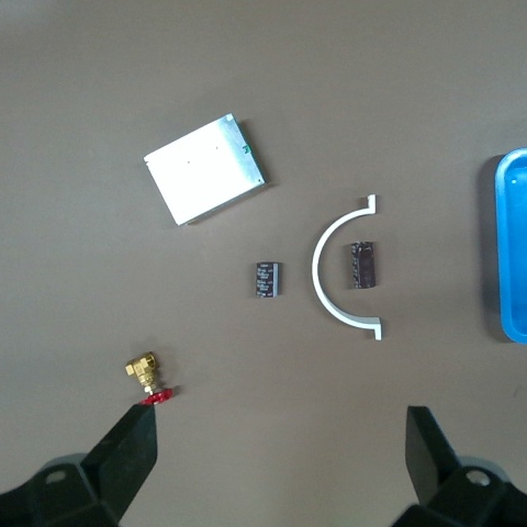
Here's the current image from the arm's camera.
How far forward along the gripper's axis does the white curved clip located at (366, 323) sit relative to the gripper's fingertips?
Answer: Around 0.422 m to go.
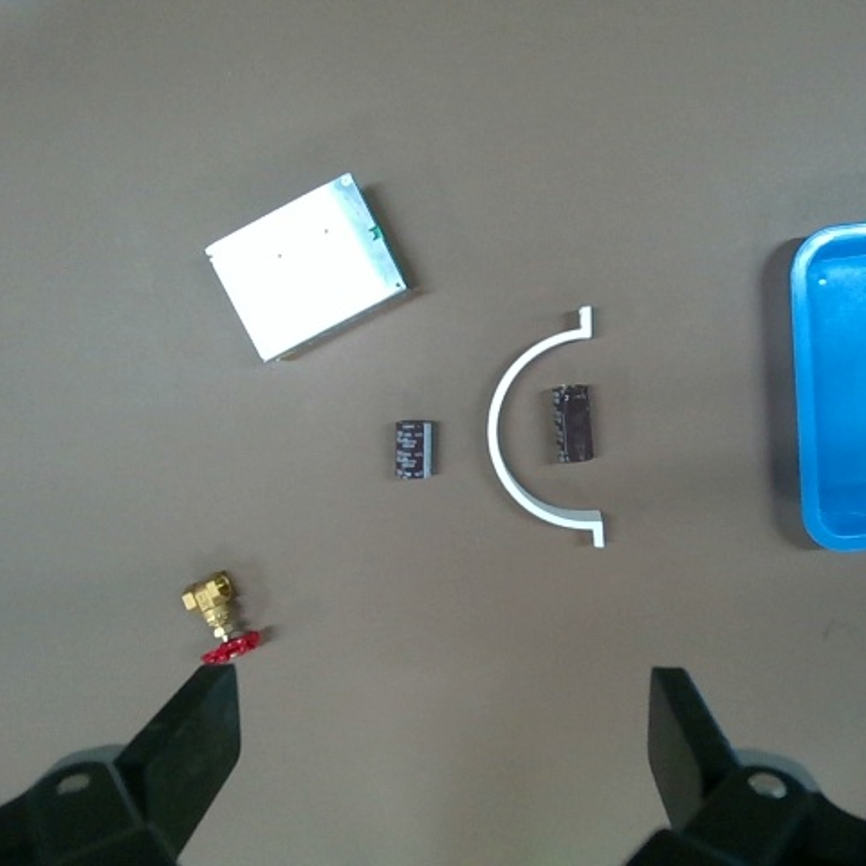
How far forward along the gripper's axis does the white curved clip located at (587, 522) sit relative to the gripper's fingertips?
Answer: Around 0.418 m to go.
